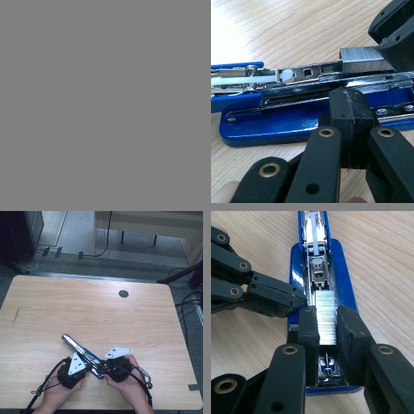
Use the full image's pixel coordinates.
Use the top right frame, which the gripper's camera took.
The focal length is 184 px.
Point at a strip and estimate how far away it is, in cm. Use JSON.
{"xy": [360, 61], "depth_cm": 9.7}
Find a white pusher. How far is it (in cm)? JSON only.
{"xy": [231, 79], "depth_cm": 9.9}
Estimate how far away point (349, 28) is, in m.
0.18
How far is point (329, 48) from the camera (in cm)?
16.4
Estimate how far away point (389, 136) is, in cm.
6.0
